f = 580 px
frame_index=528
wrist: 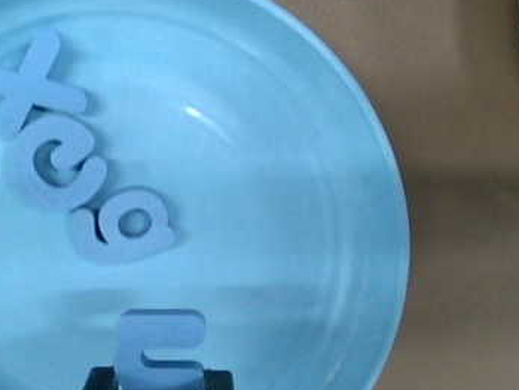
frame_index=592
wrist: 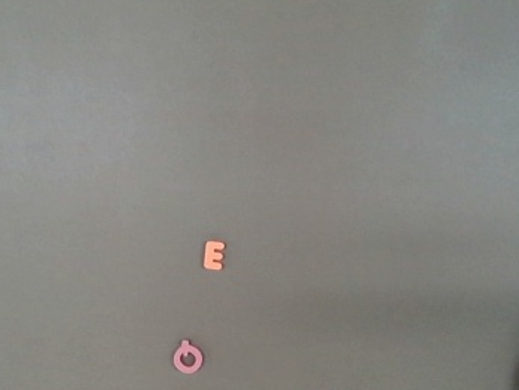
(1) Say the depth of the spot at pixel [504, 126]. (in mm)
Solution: ~675 mm
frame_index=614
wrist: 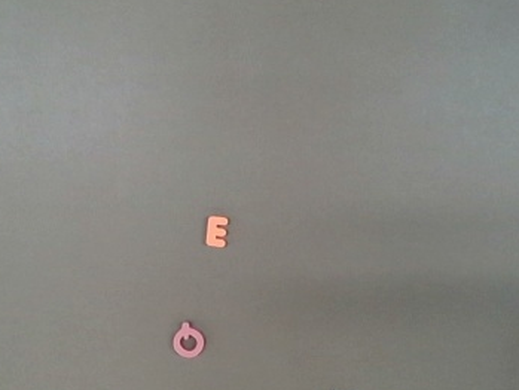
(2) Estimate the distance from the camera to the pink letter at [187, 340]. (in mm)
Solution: ~615 mm
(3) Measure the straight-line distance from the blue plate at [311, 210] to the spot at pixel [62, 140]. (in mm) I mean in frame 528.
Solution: ~90 mm
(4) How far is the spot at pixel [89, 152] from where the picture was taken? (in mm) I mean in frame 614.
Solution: ~594 mm
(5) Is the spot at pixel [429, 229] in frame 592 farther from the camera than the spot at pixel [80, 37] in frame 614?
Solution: yes
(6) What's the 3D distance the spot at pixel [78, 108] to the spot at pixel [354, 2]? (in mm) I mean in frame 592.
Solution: ~333 mm
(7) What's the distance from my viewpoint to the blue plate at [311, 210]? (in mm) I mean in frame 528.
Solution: ~211 mm
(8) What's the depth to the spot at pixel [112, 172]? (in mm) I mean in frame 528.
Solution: ~194 mm
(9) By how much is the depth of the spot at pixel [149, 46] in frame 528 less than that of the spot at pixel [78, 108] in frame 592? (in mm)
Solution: 453 mm
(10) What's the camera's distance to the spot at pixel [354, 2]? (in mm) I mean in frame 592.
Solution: ~658 mm
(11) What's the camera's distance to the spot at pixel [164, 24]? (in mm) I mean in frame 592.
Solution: ~644 mm
